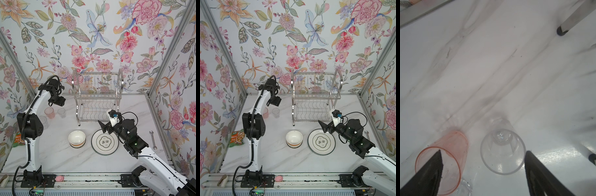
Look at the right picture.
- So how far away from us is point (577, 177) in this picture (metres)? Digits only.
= 0.241
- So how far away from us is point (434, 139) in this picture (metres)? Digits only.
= 0.235
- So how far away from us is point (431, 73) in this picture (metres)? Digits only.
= 0.218
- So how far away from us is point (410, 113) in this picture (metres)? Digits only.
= 0.228
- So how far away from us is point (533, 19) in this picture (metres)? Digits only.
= 0.208
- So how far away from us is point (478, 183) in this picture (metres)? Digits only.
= 0.246
